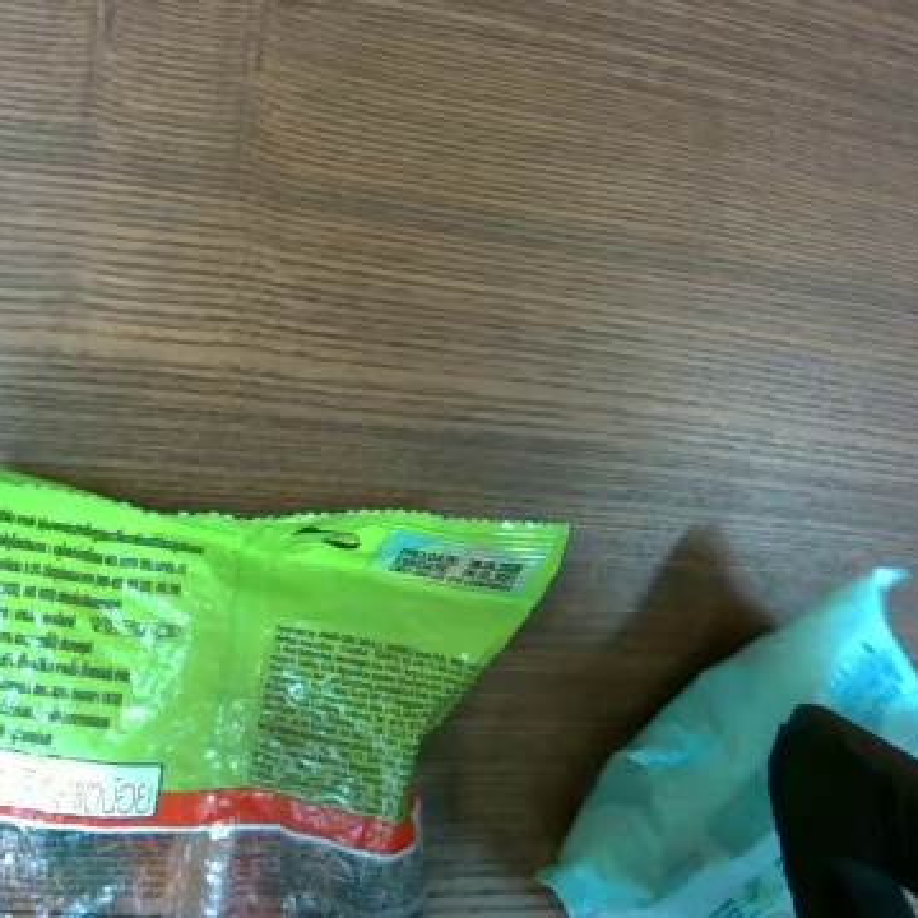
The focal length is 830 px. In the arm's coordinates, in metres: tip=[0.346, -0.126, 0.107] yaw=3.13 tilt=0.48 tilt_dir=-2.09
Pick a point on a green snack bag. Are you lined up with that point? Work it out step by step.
Green snack bag: at (205, 666)
Spot straight below the gripper: (258, 596)
Offset right in the image ~ -0.012 m
Offset up in the image ~ -0.014 m
Image right, in the arm's axes = (cos(yaw), sin(yaw)) = (cos(3.13), sin(3.13)) = (-1.000, 0.012)
Image up, in the arm's axes = (-sin(yaw), cos(yaw)) = (-0.012, -1.000)
Move = offset right * image right + offset up * image up = -0.012 * (-1.000, 0.012) + (-0.014) * (-0.012, -1.000) = (0.012, 0.014) m
Target = tip + move = (0.346, -0.126) + (0.012, 0.014) = (0.358, -0.112) m
Length of the move = sqrt(0.012**2 + 0.014**2) = 0.018 m
Lined up (within 0.02 m)? 0.018 < 0.02, so yes
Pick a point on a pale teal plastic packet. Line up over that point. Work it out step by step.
Pale teal plastic packet: at (671, 852)
Spot straight below the gripper: (258, 596)
Offset right in the image ~ 0.107 m
Offset up in the image ~ -0.072 m
Image right, in the arm's axes = (cos(yaw), sin(yaw)) = (cos(3.13), sin(3.13)) = (-1.000, 0.012)
Image up, in the arm's axes = (-sin(yaw), cos(yaw)) = (-0.012, -1.000)
Move = offset right * image right + offset up * image up = 0.107 * (-1.000, 0.012) + (-0.072) * (-0.012, -1.000) = (-0.106, 0.073) m
Target = tip + move = (0.346, -0.126) + (-0.106, 0.073) = (0.240, -0.053) m
Length of the move = sqrt((-0.106)**2 + 0.073**2) = 0.129 m
Already lined up (within 0.02 m)? 0.129 >= 0.02, so no
